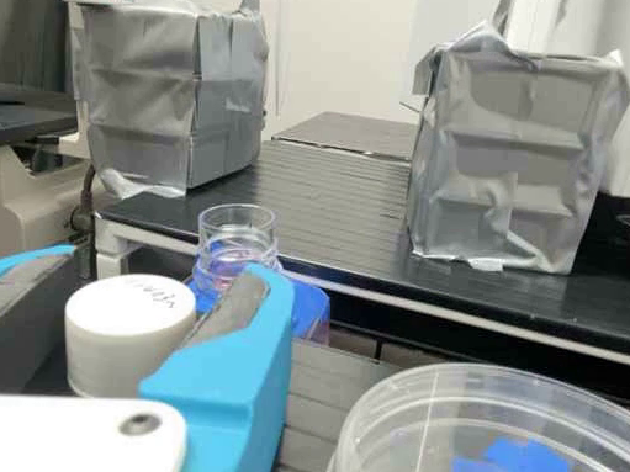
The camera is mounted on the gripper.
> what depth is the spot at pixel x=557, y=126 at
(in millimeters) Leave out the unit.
271
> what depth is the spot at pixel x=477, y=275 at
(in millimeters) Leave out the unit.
285
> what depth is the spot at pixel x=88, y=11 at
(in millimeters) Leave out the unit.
350
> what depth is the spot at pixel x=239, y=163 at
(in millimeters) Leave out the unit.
419
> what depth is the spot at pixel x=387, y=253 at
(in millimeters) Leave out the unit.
304
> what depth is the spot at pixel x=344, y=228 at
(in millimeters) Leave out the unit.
336
